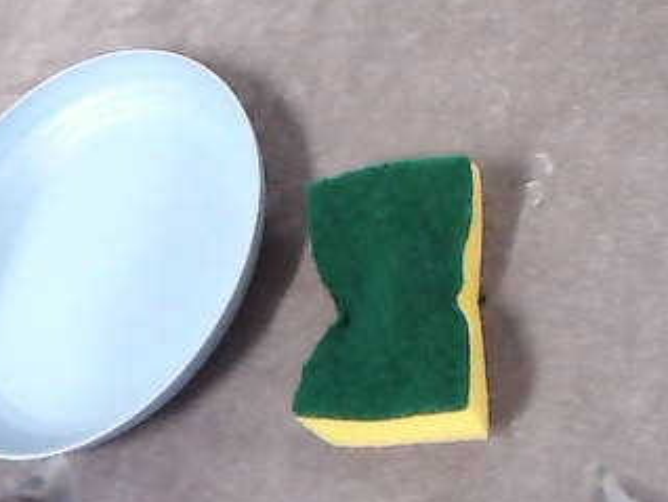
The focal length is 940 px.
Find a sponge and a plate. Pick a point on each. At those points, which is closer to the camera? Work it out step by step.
Sponge: pixel (400, 301), depth ~ 33.4 cm
Plate: pixel (82, 280), depth ~ 44.7 cm
Compare the depths: 33.4 < 44.7
Answer: sponge
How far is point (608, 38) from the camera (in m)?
0.371
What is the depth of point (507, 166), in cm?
37.1
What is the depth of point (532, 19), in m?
0.390
